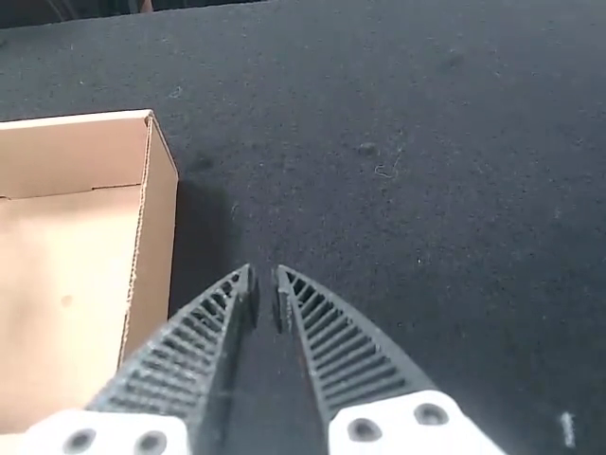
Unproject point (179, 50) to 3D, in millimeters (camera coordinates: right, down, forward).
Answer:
(-88, -128, 320)

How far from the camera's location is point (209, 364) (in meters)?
0.093

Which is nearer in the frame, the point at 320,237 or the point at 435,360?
the point at 435,360

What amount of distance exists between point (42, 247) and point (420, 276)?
7.71 inches

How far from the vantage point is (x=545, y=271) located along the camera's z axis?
20.9 cm

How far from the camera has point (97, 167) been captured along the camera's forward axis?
0.229 m

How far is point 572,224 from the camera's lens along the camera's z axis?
0.222 metres

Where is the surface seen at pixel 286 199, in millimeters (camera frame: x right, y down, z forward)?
(-6, -13, 240)

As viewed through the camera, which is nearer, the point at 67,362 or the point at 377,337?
the point at 377,337

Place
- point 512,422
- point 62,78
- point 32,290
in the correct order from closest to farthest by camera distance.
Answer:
1. point 512,422
2. point 32,290
3. point 62,78

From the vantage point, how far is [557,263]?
21.1 centimetres

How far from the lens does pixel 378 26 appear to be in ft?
1.064

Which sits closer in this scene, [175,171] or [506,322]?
[506,322]

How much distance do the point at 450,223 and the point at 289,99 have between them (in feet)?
0.435

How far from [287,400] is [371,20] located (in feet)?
0.916

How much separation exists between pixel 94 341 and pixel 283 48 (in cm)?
23.2

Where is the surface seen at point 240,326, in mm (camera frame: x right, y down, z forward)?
(-15, 27, 112)

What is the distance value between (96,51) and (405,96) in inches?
9.10

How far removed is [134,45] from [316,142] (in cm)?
17.2

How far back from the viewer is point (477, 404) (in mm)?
178

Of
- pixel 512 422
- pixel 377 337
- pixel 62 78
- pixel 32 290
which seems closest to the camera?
pixel 377 337

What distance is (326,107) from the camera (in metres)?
0.279

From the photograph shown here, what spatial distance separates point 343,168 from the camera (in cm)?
25.0
